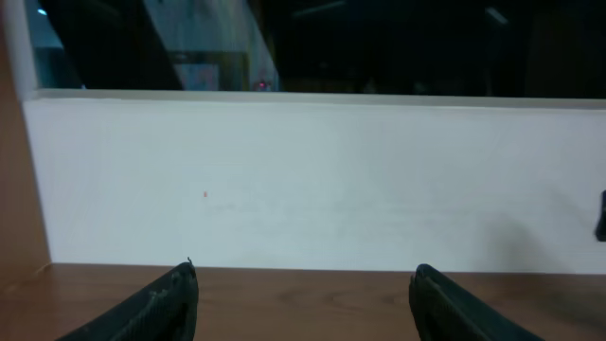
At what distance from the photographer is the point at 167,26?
0.61 meters

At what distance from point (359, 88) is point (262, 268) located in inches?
17.33

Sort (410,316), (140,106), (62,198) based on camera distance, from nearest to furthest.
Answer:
(410,316) < (140,106) < (62,198)

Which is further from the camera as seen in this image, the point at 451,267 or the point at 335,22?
the point at 451,267

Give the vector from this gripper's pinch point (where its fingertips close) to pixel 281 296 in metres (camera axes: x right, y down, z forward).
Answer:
(-0.043, 0.203, 0.486)

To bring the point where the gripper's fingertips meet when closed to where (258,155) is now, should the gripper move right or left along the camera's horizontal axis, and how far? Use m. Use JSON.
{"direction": "left", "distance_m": 0.093}

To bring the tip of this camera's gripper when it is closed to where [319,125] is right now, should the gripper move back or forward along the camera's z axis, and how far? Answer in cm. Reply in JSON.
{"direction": "forward", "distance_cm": 51.1}

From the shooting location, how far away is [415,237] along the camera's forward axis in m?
0.66

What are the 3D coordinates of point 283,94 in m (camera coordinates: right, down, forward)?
(-0.043, -0.154, 0.618)

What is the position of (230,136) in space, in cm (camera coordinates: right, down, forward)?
(-14.8, -6.8, 61.1)

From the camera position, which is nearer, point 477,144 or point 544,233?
point 477,144

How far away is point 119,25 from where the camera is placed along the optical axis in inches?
24.11

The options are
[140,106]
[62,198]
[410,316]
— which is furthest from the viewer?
[62,198]

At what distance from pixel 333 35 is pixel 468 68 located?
11.46 inches

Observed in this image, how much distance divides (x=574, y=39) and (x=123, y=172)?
38.18 inches

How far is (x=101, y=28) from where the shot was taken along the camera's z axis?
24.16 inches

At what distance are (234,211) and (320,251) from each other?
0.20m

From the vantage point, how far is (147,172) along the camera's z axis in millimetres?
629

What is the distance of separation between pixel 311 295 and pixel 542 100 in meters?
0.60

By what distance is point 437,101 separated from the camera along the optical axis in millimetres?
611

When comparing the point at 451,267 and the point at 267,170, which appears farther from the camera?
the point at 451,267

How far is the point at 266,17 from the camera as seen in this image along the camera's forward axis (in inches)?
24.16

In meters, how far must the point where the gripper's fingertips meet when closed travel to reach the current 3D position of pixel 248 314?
0.49

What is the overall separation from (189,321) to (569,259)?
2.815 feet

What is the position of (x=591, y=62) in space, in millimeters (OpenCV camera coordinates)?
(597, -227, 636)

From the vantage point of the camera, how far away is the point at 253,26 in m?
0.62

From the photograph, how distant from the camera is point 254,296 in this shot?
22.82 inches
